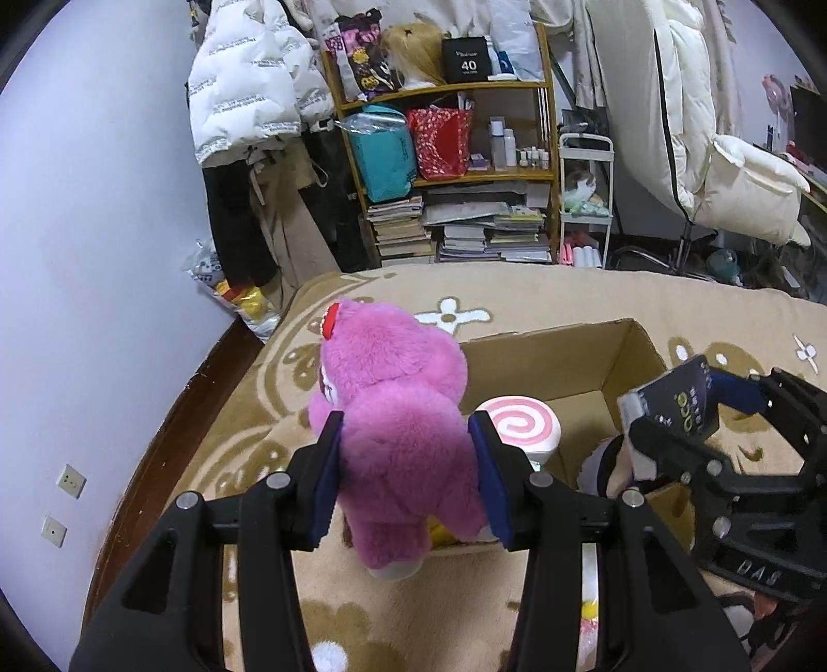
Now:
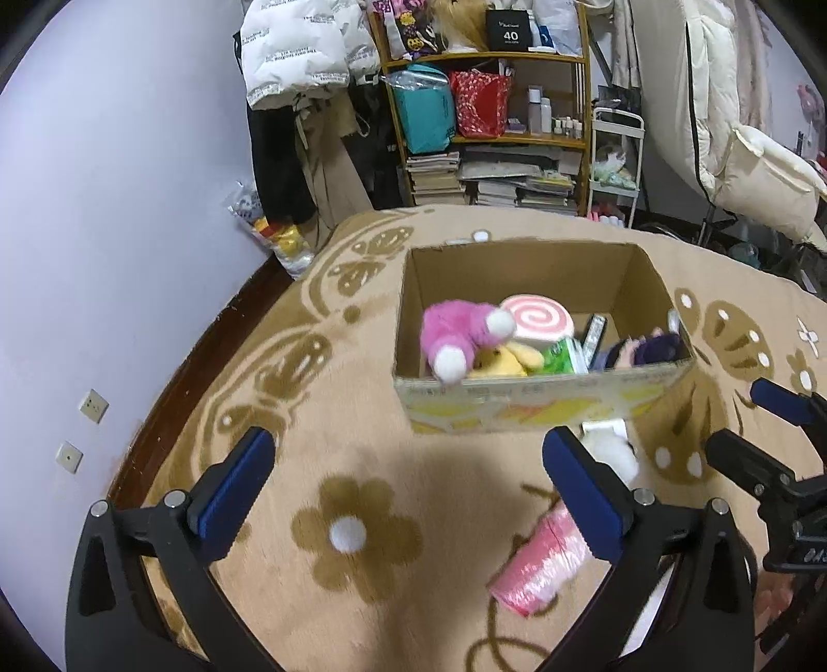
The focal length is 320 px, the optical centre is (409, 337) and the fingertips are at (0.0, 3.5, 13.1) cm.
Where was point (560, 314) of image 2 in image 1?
[545, 416]
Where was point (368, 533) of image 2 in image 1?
[348, 658]
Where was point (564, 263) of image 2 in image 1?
[548, 353]
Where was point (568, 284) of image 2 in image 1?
[552, 373]
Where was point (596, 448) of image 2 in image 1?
[585, 579]
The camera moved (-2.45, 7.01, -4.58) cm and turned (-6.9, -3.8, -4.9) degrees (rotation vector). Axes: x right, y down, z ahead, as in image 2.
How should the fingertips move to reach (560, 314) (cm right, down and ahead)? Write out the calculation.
In image 1: (545, 416)
Lens distortion: too large to triangulate
Estimated depth ~ 29.0 cm
Right of the camera ~ 14.9 cm
Down from the camera ~ -2.3 cm
Offset = (right, down, depth) - fingertips = (14.9, -2.3, 29.0) - (0.0, 3.5, 13.1) = (14.9, -5.8, 15.9) cm
Between the fingers? no
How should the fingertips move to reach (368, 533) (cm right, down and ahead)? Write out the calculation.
In image 1: (348, 658)
Lens distortion: too large to triangulate
Estimated depth ~ 23.8 cm
Right of the camera ~ -3.5 cm
Down from the camera ~ 17.0 cm
Offset = (right, down, depth) - fingertips = (-3.5, 17.0, 23.8) - (0.0, 3.5, 13.1) = (-3.5, 13.5, 10.7) cm
Between the fingers? no
